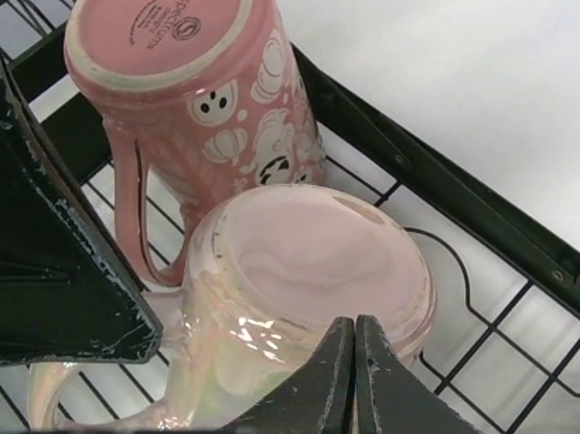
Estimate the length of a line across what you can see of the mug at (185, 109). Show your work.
Actual size ≈ 8.3 cm
Edges: (106, 132), (299, 77)
Apparent size = √((299 − 106)² + (132 − 77)²) = 201 px
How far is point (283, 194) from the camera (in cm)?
19.5
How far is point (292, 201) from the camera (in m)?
0.20
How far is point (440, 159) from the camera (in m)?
0.26
